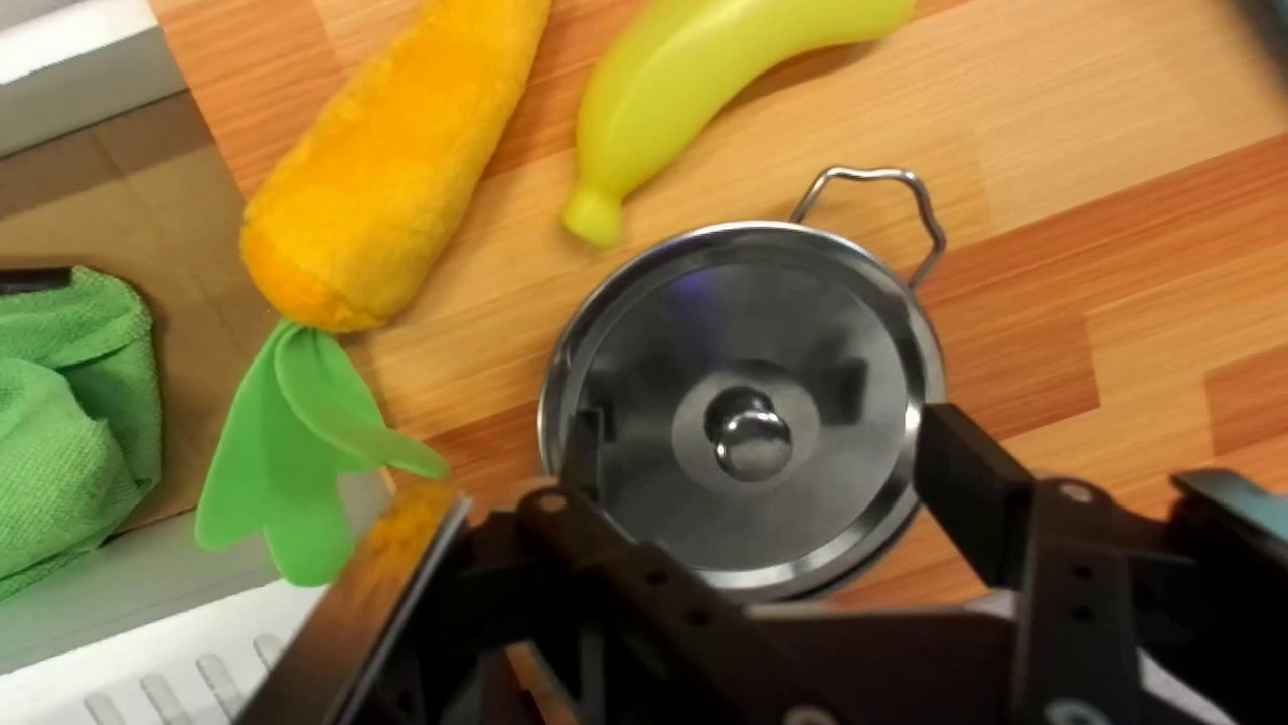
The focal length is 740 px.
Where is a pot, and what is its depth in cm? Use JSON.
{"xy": [749, 360], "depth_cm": 17.3}
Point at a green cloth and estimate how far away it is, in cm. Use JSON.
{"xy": [77, 366], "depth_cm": 28.0}
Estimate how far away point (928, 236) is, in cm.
20.0
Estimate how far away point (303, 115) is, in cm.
18.5
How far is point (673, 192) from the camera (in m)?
0.194
